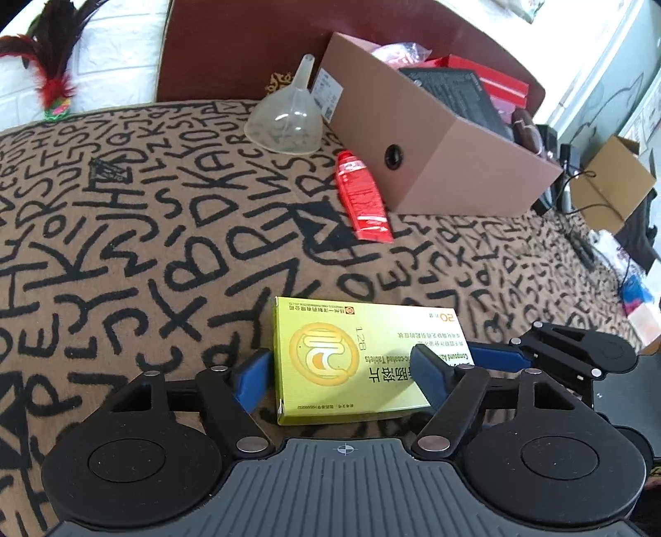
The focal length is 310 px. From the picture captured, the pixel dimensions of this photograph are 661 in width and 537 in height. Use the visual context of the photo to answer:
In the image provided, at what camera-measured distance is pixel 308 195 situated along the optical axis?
0.26 metres

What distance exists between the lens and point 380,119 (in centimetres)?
28.8

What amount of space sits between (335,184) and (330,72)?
194 mm

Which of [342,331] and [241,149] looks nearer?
[342,331]

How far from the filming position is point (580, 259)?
47.9cm

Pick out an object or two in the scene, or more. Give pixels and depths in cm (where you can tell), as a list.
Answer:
- red tube [364,198]: 27.6 cm
- feather shuttlecock [54,78]
- clear funnel [285,120]
- brown cardboard container [454,165]: 26.5 cm
- yellow-green medicine box [330,330]: 15.0 cm
- letter-print bedspread [144,231]: 18.0 cm

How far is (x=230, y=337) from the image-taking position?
0.539 feet

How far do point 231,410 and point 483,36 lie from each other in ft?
2.17

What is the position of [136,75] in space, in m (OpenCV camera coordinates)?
(-0.266, -0.264, 0.265)

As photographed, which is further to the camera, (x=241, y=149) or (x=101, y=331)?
(x=241, y=149)

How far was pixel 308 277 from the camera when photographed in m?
0.21

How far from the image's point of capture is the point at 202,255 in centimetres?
18.8

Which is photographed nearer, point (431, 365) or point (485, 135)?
point (431, 365)

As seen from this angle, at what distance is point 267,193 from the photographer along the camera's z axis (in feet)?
0.81

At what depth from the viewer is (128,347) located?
0.13 meters

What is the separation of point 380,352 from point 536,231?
0.45 meters

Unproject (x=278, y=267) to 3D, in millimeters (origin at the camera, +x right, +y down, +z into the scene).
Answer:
(-43, -9, 205)

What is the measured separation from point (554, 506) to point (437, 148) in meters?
0.26
